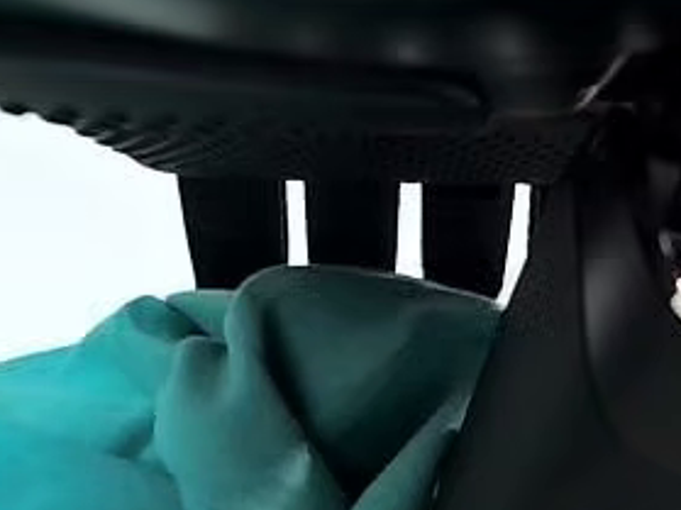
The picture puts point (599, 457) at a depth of 7 cm.
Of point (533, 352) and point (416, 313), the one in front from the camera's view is point (533, 352).
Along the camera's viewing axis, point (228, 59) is 6 cm out.
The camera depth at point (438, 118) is 7 cm.
